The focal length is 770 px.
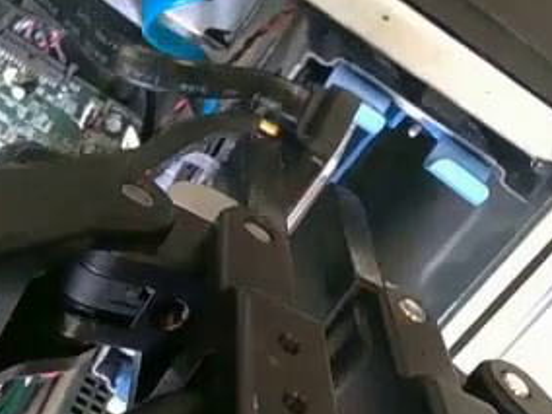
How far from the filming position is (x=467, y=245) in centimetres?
21.5

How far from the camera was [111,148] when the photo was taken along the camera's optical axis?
0.334 m

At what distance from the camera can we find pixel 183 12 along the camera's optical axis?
0.234 metres

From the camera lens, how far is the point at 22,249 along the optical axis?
0.092m

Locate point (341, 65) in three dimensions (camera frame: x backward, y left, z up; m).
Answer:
(-0.183, -0.015, 0.033)

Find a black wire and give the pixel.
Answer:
(197,86)

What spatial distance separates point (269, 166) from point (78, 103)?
0.198 m

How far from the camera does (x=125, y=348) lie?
0.109 meters

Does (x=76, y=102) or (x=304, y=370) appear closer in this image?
(x=304, y=370)

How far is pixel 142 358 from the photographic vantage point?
0.358ft

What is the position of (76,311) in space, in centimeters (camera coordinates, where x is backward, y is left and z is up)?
(-10.4, 2.7, -1.4)

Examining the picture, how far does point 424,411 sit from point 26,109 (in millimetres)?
273

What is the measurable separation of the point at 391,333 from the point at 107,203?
0.153ft

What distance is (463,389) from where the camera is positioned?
0.117 metres

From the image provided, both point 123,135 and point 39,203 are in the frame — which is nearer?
point 39,203

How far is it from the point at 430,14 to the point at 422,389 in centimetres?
9.1

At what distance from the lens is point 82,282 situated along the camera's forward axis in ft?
0.342

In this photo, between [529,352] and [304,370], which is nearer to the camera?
[304,370]
